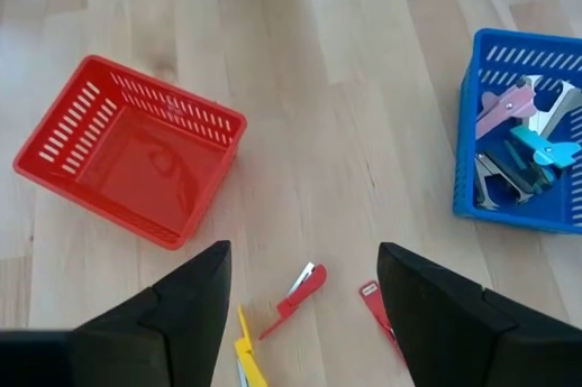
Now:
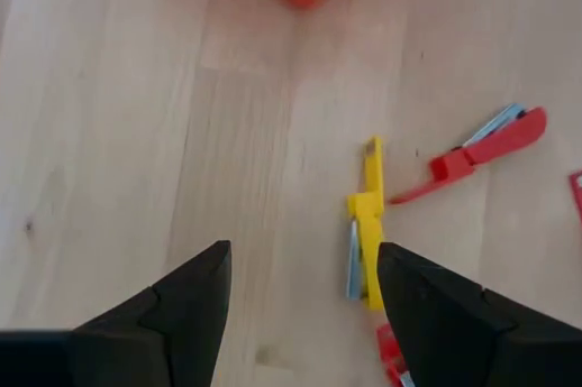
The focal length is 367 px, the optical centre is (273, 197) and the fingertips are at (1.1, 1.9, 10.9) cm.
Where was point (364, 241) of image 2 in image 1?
[246, 371]
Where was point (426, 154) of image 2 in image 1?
[274, 302]
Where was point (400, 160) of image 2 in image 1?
[262, 309]
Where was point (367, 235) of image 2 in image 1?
[246, 367]
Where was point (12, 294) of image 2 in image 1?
out of view
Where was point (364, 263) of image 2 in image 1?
[250, 386]
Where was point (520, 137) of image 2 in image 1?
[315, 283]
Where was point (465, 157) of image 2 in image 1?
[291, 301]
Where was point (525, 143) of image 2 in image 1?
[319, 285]
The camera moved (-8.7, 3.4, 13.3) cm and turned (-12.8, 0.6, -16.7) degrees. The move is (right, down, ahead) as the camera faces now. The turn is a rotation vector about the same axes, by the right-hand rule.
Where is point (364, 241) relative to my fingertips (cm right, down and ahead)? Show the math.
Match in image 1: (246, 371)
Lens distortion: small
With the camera's turn undone = (246, 371) rotated by (12.8, -0.6, 16.7) degrees = (210, 266)
Parallax in x = 210 - 364 = -154 px
Pixels from centre = 210 - 273 = -63 px
Depth = (focal length · move right - pixels from centre · move ahead) / parallax = (367 · (-8.7) - (-63) · 13.3) / (-154) = (-3192.9 - (-837.9)) / (-154) = -2355 / (-154) = 15.3 cm
Right of the camera = (x - centre x) · depth / focal length = (364 - 273) · 15.3 / 367 = 3.8 cm
Down from the camera = (y - centre y) · depth / focal length = (241 - 197) · 15.3 / 367 = 1.8 cm
From the fingertips = (right, down, depth) - fingertips = (3.8, 1.8, 15.3) - (1.1, 1.9, 10.9) = (2.7, -0.1, 4.4) cm
Between the fingers? no
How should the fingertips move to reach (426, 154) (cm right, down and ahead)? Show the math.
Match in image 1: (274, 302)
Lens distortion: small
With the camera's turn undone = (274, 302) rotated by (12.8, -0.6, 16.7) degrees = (253, 214)
Parallax in x = 253 - 426 = -173 px
Pixels from centre = 253 - 273 = -20 px
Depth = (focal length · move right - pixels from centre · move ahead) / parallax = (367 · (-8.7) - (-20) · 13.3) / (-173) = (-3192.9 - (-266)) / (-173) = -2926.9 / (-173) = 16.9 cm
Right of the camera = (x - centre x) · depth / focal length = (426 - 273) · 16.9 / 367 = 7.0 cm
Down from the camera = (y - centre y) · depth / focal length = (154 - 197) · 16.9 / 367 = -2.0 cm
From the fingertips = (right, down, depth) - fingertips = (7.0, -2.0, 16.9) - (1.1, 1.9, 10.9) = (5.9, -3.9, 6.0) cm
Between the fingers? no
